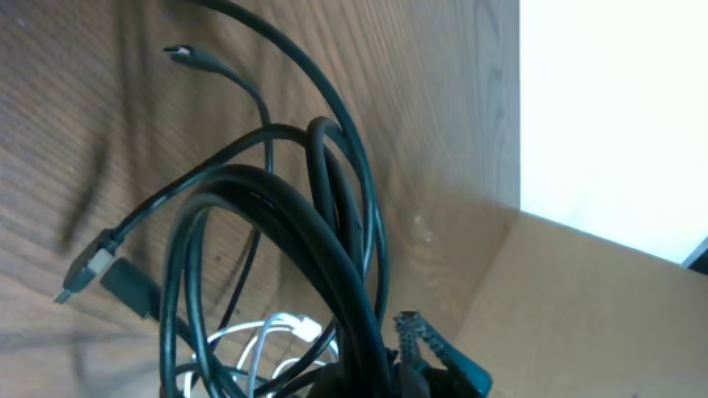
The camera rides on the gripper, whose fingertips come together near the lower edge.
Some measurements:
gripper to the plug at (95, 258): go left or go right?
left
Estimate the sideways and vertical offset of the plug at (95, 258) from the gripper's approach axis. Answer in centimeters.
left by 13.3 centimeters, then down by 3.0 centimeters
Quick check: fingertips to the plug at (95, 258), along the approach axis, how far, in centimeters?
approximately 10.9 centimeters
